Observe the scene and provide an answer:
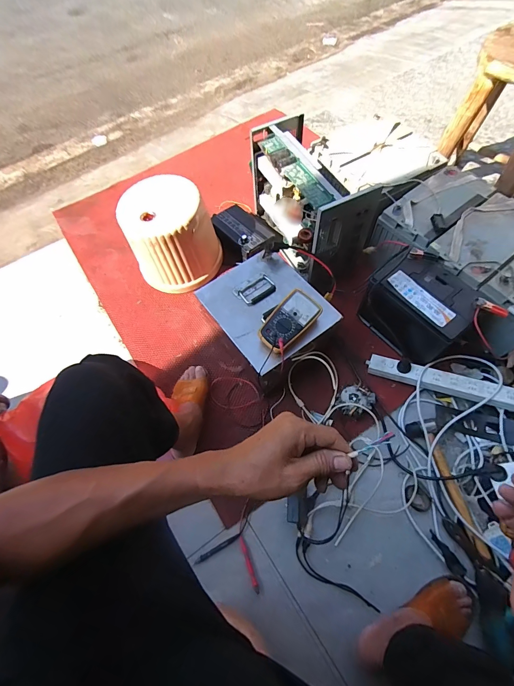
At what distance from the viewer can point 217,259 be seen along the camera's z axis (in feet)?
3.59

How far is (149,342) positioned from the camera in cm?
101.6

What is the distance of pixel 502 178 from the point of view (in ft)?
3.29

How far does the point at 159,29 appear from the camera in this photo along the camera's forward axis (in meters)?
2.00

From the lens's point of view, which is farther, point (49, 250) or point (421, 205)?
point (49, 250)

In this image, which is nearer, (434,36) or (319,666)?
(319,666)

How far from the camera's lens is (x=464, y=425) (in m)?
0.85

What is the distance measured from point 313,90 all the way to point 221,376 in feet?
5.18

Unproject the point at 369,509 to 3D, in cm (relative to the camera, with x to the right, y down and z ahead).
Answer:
(26.9, 39.6, 76.7)

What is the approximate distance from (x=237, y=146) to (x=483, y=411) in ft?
4.77

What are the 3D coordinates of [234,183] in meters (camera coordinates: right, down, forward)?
(-0.105, -0.737, 1.483)

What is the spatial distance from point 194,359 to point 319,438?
0.68 meters

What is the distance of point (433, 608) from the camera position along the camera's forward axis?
66.2 centimetres

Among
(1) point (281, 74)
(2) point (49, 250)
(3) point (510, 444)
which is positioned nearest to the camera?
(3) point (510, 444)

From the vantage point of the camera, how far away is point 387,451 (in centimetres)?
81.7

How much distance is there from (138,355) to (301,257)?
24.47 inches

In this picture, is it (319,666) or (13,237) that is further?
(13,237)

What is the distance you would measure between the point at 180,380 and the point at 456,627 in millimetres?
827

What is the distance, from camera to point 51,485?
32.5 centimetres

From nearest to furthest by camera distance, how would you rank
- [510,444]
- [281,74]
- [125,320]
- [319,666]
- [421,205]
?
[319,666]
[510,444]
[421,205]
[125,320]
[281,74]

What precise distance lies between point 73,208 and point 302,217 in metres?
0.94

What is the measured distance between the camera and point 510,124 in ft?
4.49

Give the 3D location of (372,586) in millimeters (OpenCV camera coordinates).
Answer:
(257, 541, 714)
